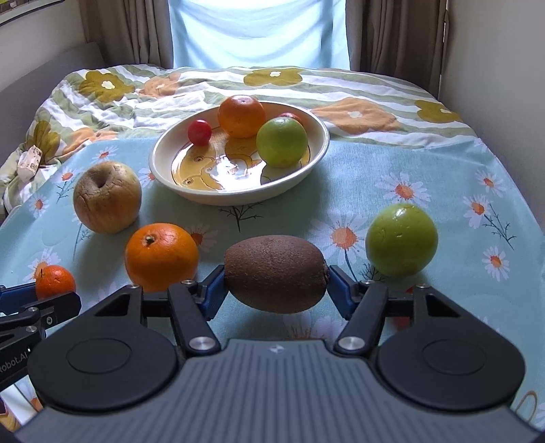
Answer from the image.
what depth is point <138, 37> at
around 113.7 centimetres

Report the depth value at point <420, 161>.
around 28.5 centimetres

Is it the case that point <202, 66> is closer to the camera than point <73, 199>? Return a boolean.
false

